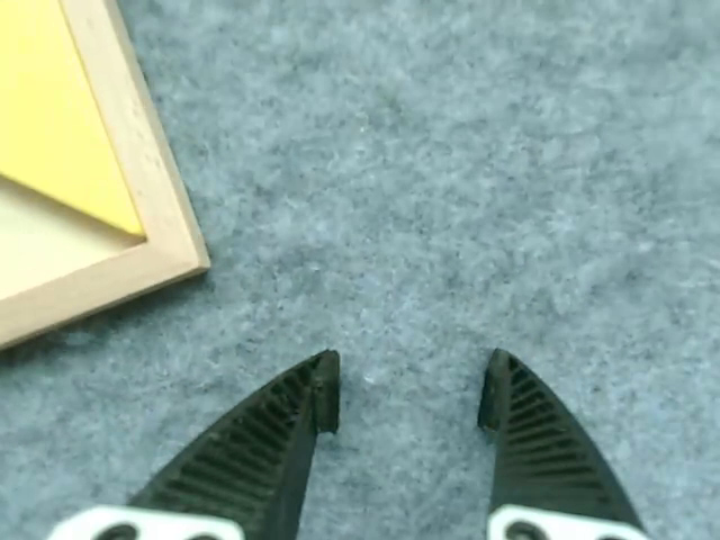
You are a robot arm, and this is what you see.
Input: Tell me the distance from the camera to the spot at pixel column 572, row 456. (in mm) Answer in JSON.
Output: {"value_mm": 87}
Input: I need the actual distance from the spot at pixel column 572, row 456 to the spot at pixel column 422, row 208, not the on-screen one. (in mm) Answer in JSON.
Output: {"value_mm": 63}
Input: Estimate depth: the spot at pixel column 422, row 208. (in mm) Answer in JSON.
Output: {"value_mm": 122}
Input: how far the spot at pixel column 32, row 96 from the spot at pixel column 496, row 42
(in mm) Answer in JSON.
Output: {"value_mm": 108}
